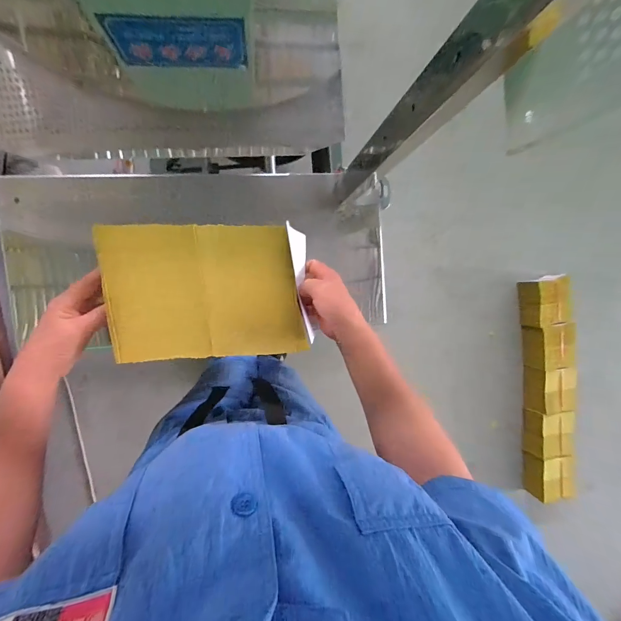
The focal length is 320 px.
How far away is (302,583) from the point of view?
179 millimetres

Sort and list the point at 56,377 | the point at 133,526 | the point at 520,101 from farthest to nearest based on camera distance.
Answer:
1. the point at 520,101
2. the point at 56,377
3. the point at 133,526

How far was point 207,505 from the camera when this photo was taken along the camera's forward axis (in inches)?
8.09

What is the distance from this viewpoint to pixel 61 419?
1.105 meters

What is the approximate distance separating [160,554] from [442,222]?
51.21 inches

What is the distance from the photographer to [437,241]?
128.4 centimetres

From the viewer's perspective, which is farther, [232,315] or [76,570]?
[232,315]

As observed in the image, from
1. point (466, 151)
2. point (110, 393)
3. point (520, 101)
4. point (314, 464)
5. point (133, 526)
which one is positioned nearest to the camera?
point (133, 526)

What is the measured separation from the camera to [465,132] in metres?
1.026

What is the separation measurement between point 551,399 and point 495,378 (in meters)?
0.221

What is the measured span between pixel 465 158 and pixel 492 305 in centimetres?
65.0

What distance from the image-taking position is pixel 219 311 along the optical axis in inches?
15.67

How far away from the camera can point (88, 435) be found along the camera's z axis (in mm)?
1125

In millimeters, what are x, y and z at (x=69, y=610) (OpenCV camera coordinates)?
(-127, 159, 167)

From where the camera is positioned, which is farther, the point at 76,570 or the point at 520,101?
the point at 520,101

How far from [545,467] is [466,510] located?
1.540 meters

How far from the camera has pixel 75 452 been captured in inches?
43.89

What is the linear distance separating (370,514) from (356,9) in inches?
64.65

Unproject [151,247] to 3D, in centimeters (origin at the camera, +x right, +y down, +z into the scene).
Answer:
(-18.8, -7.5, 37.4)

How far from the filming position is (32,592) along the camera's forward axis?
174 millimetres

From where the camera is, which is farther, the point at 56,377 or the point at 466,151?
the point at 466,151

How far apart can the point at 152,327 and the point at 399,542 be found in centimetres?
33.1

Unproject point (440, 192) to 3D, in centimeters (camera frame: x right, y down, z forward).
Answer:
(48.4, -43.9, 117.8)
